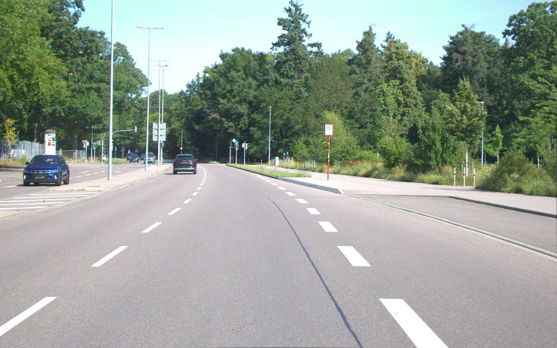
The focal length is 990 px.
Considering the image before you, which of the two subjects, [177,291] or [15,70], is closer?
[177,291]

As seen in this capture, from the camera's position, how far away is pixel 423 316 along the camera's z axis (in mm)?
9207

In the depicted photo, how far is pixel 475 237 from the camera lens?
59.2 ft

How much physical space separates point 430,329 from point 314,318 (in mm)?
1132

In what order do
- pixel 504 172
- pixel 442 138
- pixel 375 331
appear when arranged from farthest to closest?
pixel 442 138
pixel 504 172
pixel 375 331

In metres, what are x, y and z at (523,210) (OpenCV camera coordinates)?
(6.56, 1.05, 26.39)

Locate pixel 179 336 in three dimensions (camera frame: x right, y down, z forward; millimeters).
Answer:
(-802, 1356, 8180)

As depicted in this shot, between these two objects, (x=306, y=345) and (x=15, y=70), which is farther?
(x=15, y=70)

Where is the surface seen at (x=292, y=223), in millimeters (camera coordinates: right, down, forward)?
(337, 1105, 20842)

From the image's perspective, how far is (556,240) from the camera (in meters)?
17.5

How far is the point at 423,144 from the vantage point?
204 ft

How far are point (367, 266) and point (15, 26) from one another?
49.6 metres

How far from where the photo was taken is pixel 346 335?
27.2 ft

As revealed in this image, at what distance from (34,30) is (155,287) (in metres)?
50.7

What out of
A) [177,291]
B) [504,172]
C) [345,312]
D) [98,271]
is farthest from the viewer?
[504,172]

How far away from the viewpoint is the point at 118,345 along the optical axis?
782cm

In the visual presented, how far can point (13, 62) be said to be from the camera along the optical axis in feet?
232

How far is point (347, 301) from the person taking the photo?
1013 cm

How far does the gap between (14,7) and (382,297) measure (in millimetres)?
49813

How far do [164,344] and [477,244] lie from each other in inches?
390

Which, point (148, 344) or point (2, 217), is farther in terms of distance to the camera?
point (2, 217)

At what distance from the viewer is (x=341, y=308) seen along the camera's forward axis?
9.71 meters

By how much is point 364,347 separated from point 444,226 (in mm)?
12920
